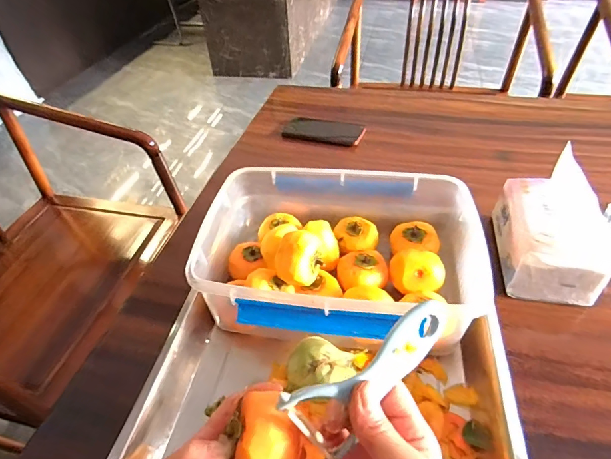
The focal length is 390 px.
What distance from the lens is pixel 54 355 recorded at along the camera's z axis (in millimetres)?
813

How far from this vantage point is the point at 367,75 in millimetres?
2582

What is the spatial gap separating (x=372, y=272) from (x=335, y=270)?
0.167ft

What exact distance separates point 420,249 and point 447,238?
0.243 ft

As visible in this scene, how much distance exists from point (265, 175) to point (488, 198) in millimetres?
367

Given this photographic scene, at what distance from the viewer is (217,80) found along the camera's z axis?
2649 millimetres

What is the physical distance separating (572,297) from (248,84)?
100.04 inches

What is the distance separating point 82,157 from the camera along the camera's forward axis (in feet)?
7.000

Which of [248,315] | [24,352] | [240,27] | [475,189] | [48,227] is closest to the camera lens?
[248,315]

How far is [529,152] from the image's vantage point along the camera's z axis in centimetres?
74.5

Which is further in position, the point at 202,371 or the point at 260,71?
the point at 260,71

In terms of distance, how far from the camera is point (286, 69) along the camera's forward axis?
2.659m

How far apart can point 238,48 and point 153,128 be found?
802 mm

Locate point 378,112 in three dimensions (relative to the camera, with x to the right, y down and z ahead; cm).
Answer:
(16.7, -26.9, 91.3)

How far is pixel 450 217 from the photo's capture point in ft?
1.728

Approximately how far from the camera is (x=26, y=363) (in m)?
0.788

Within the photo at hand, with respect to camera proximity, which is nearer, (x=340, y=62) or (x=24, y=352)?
(x=24, y=352)

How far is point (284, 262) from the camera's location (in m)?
0.421

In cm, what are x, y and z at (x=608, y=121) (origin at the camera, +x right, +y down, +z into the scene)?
(60.2, -21.6, 80.9)

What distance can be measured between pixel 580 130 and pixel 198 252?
77.6cm

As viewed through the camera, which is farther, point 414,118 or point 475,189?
point 414,118

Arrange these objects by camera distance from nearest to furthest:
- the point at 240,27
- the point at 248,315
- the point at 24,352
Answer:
the point at 248,315
the point at 24,352
the point at 240,27

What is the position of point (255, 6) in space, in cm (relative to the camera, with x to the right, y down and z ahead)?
(-31.2, -138.2, 243.7)
